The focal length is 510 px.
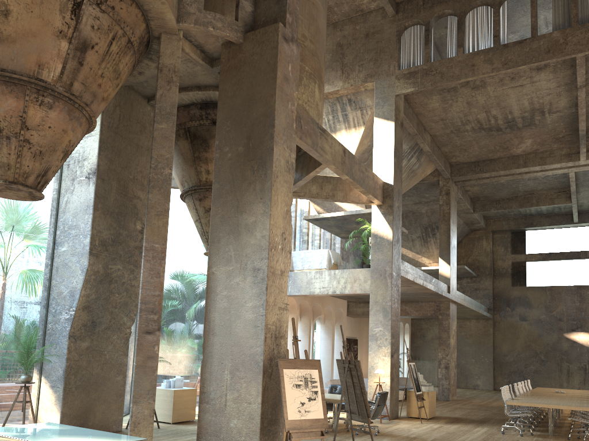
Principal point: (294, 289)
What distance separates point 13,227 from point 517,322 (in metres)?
36.5

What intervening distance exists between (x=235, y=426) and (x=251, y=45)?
5.67 meters

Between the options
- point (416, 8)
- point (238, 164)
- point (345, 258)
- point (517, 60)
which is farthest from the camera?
point (345, 258)

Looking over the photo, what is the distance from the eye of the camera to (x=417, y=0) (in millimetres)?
13974

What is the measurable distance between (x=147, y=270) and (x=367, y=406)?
160 inches

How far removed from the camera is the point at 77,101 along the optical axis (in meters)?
6.86

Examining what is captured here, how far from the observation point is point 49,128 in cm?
673

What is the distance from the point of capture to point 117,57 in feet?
23.5

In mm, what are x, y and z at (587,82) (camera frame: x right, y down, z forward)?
(8098, -5711, 13967)

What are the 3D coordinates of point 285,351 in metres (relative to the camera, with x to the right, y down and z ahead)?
(-0.14, 0.92, 7.36)

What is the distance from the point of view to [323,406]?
687cm

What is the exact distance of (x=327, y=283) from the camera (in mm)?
14687

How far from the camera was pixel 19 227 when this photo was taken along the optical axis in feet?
130

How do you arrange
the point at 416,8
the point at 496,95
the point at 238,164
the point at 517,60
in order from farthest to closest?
the point at 496,95
the point at 416,8
the point at 517,60
the point at 238,164

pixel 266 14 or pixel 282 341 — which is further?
pixel 266 14

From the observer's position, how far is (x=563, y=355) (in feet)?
84.7

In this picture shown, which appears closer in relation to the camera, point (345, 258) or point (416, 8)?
point (416, 8)

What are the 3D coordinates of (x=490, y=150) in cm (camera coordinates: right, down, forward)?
(730, -514, 1880)

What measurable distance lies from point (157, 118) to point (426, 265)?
2186cm

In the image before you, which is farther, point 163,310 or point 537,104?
point 163,310

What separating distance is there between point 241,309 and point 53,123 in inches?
139

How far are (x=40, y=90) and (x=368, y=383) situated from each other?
32.6ft

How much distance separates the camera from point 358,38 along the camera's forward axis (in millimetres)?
14776
